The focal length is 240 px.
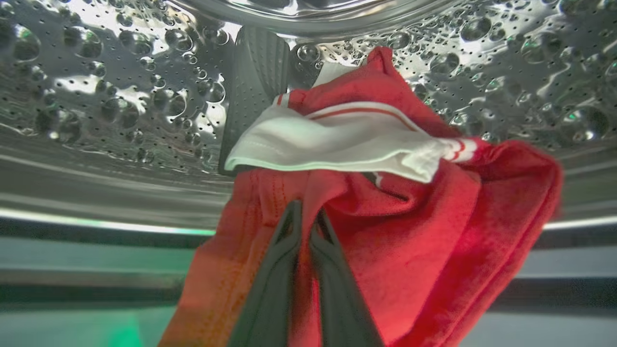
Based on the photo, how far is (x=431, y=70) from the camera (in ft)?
0.849

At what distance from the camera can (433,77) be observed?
10.12 inches
